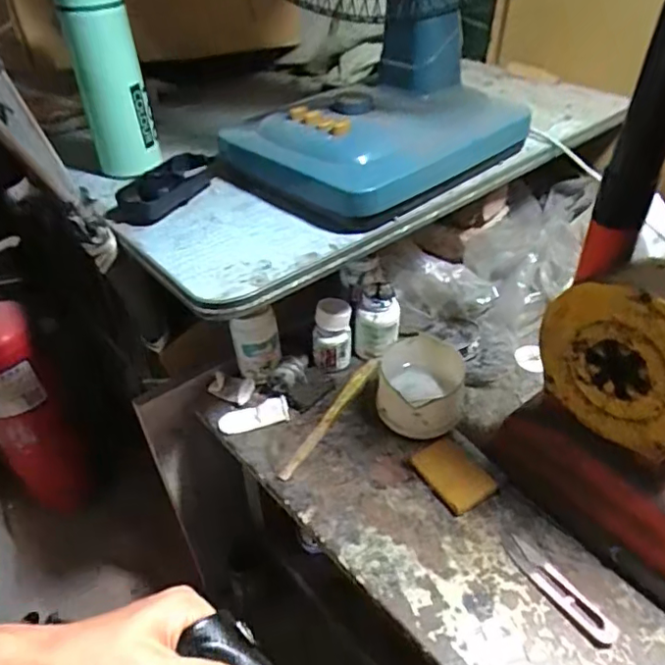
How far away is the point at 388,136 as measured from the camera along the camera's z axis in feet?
1.761

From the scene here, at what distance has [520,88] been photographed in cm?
78.1

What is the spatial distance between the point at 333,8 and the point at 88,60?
24.3 cm

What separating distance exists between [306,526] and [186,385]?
0.697ft

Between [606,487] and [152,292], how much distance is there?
0.473 meters

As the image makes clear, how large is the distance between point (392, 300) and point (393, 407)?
122 millimetres

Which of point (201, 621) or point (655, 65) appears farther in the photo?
point (655, 65)

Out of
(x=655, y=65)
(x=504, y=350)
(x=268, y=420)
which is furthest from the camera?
(x=504, y=350)

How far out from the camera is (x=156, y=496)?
3.074ft

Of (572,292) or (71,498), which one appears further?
(71,498)

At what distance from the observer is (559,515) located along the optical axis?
49.6 cm

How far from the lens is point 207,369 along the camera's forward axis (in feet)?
2.074

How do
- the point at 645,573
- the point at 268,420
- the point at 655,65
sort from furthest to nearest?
1. the point at 268,420
2. the point at 645,573
3. the point at 655,65

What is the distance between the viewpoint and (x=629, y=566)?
0.448m

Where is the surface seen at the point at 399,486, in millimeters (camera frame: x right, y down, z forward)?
(63, 146, 529)

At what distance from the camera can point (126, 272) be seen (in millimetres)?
570

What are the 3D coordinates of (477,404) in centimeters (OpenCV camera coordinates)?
(15.7, 7.8, 60.6)

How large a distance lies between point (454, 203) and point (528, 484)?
284 mm

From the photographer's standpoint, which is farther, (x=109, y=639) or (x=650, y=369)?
(x=650, y=369)

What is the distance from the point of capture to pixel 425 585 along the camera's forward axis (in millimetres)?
459

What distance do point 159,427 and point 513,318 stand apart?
0.439 meters

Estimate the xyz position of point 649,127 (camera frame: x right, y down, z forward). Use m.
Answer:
(0.198, -0.127, 0.348)

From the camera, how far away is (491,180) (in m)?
0.594
